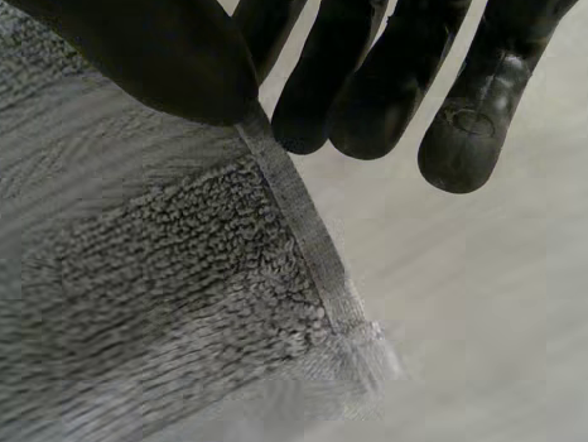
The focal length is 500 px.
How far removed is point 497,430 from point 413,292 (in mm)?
155

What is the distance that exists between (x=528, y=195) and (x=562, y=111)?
0.091 m

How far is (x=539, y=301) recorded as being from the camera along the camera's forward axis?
49.0 cm

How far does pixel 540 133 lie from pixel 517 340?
208 millimetres

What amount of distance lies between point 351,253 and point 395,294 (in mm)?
61

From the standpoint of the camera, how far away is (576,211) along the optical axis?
0.486 m

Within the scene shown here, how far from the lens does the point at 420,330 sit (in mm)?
508

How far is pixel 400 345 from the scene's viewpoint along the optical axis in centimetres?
51.1

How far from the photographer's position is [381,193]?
1.695 ft

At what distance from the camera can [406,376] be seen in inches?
20.06

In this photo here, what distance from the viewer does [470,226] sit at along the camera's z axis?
0.502 metres

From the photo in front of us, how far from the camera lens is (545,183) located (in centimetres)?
49.1

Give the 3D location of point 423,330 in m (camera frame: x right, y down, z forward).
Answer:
(0.131, 0.110, 0.508)

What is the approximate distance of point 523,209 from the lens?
0.494 meters

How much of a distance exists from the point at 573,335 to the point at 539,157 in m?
0.177

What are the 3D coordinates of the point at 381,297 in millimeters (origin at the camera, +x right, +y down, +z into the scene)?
(90, 78, 515)

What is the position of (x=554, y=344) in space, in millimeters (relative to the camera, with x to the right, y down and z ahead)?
(255, 120, 487)

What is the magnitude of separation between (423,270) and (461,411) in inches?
5.61
